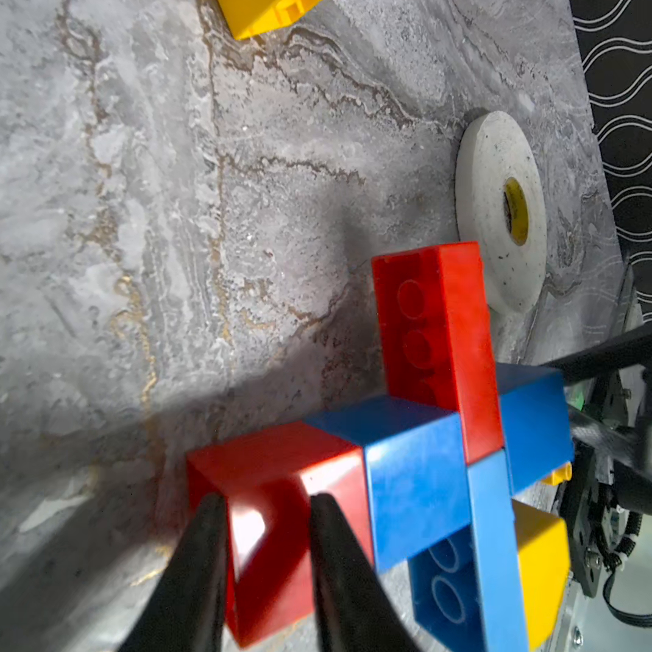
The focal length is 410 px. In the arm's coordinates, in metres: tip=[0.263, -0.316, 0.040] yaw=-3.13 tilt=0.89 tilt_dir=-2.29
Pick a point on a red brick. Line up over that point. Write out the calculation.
Red brick: at (274, 576)
Where the gripper would land: (274, 520)
Error right in the picture ≈ -0.001 m
Error up in the picture ≈ -0.010 m
Picture right, in the arm's axes = (cos(yaw), sin(yaw)) = (cos(-3.13), sin(-3.13)) = (-1.000, -0.012)
Picture up, in the arm's axes = (-sin(yaw), cos(yaw)) = (0.012, -1.000)
Move = error right × picture right + error up × picture up = -0.001 × (-1.000, -0.012) + (-0.010) × (0.012, -1.000) = (0.001, 0.010) m
New position = tip + move = (0.263, -0.316) + (0.001, 0.010) = (0.264, -0.306) m
Length of the move = √(0.001² + 0.010²) = 0.010 m
Lined up to begin with (within 0.02 m)? 0.010 < 0.02, so yes
